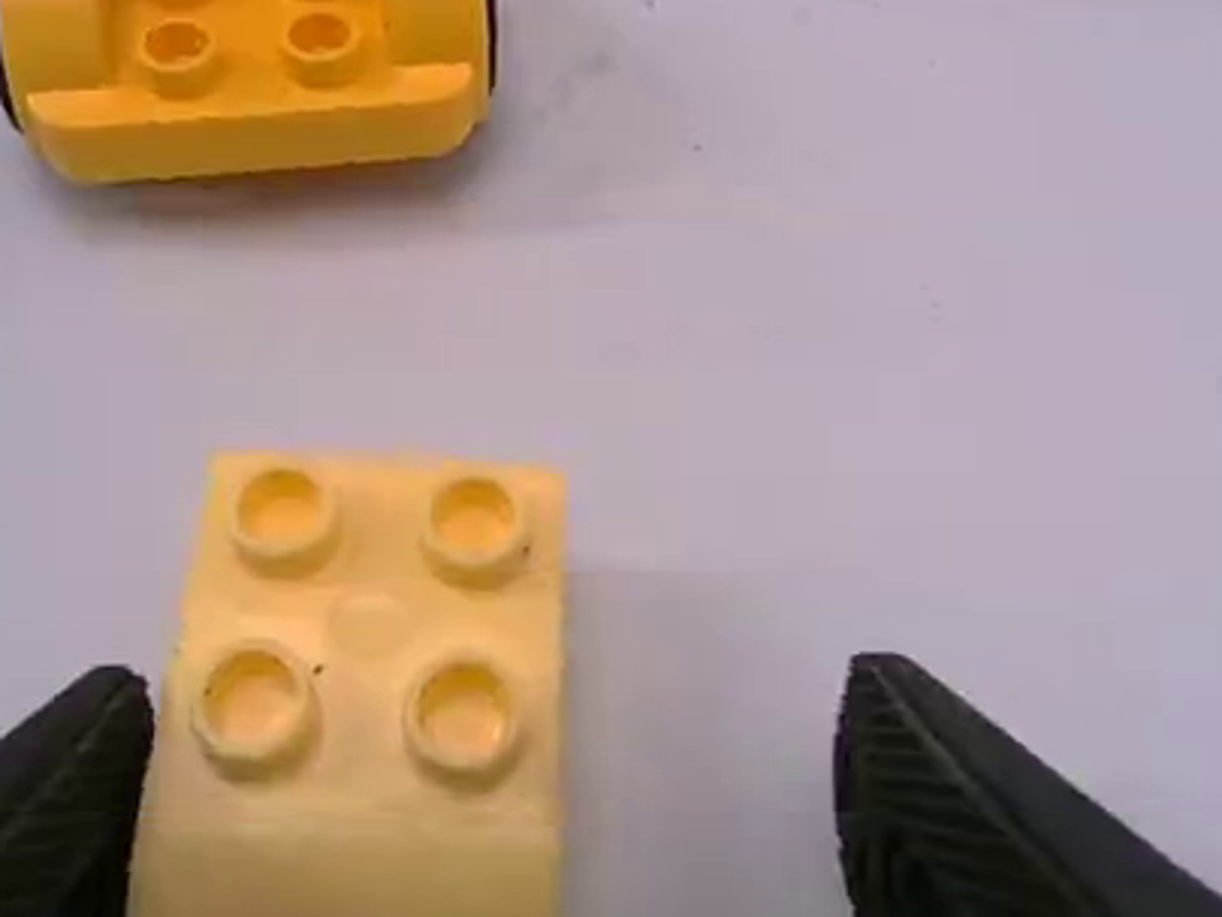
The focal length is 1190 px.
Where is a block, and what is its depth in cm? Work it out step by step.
Pixel: (369, 613)
Edge pixels: (158, 728), (562, 728)
Span in pixels = 562 − 158 = 404 px
Physical span ≈ 3.0 cm
Distance from the camera = focal length × physical span / span in pixels = 1190 × 3.0 / 404 = 8.8 cm
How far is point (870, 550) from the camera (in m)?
0.125
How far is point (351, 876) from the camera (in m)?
0.082
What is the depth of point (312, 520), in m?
0.098
